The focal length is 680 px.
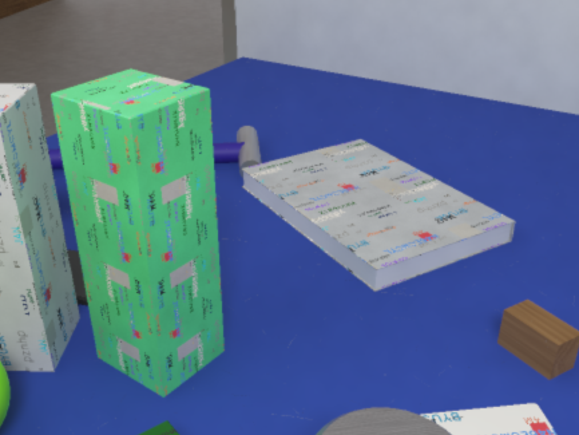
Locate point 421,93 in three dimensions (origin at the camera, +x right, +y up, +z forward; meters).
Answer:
(0.206, 0.193, 1.081)

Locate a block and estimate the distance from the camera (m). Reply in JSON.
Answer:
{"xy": [539, 339], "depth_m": 0.501}

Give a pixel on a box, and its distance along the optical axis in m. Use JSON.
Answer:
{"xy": [145, 221], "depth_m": 0.414}

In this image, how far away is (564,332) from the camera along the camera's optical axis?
0.500 m

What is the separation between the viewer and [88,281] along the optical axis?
0.481 meters

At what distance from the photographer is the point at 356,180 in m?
0.749

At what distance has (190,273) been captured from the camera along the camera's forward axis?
1.526 feet

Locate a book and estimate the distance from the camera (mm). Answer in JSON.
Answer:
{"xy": [376, 212], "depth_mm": 683}

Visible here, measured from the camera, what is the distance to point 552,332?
0.500 metres

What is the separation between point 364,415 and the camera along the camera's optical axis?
1.044 ft

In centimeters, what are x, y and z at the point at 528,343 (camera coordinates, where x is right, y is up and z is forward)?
(17.8, -9.4, 51.1)

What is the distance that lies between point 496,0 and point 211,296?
0.710 metres

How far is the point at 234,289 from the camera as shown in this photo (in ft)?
1.976

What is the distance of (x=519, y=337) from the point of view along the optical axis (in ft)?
1.699
